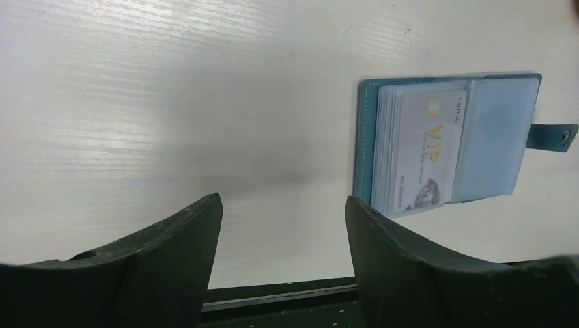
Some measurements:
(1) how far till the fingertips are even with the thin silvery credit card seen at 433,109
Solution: 0.077 metres
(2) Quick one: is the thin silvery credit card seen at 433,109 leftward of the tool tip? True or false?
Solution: False
